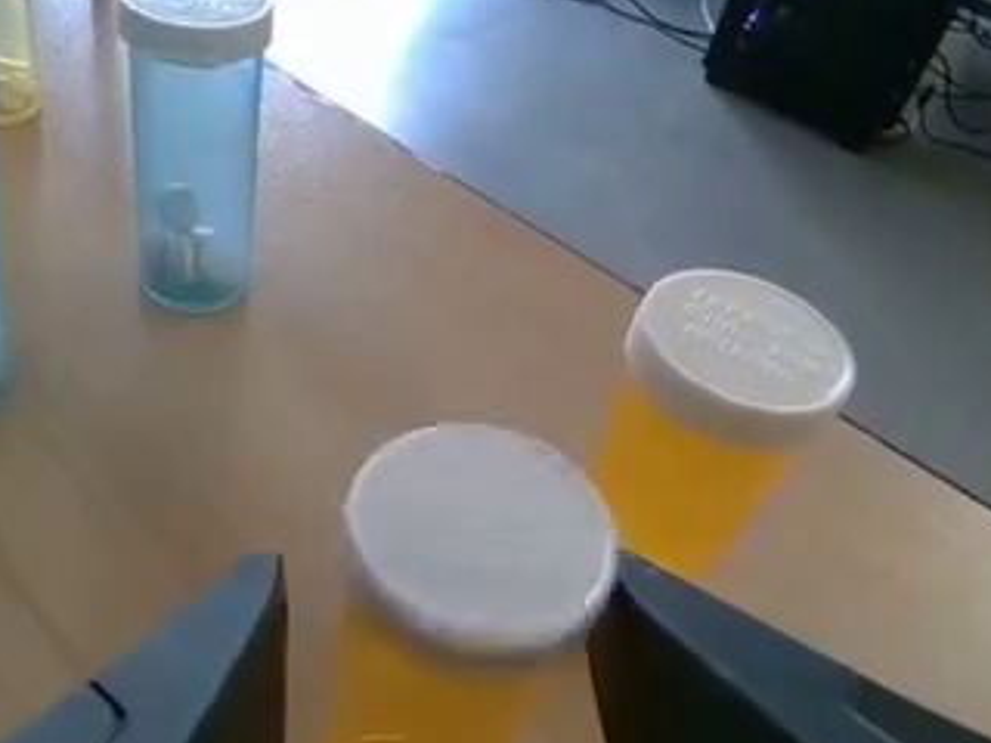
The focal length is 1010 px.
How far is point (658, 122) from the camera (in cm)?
233.8
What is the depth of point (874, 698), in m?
0.07
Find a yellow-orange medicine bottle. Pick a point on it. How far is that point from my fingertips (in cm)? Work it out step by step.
Where the fingertips would meet: at (456, 589), depth ≈ 10.9 cm
Yellow-orange medicine bottle: at (741, 360), depth ≈ 11.9 cm
Forward = object depth - fingertip depth = 11.9 - 10.9 = 1.0 cm
Right of the fingertips ≈ 3.5 cm
Down from the fingertips ≈ -2.5 cm
Straight-line distance = sqrt(forward^2 + right^2 + down^2) = sqrt(1.0^2 + 3.5^2 + (-2.5)^2) = 4.4 cm
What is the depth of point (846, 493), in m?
0.19
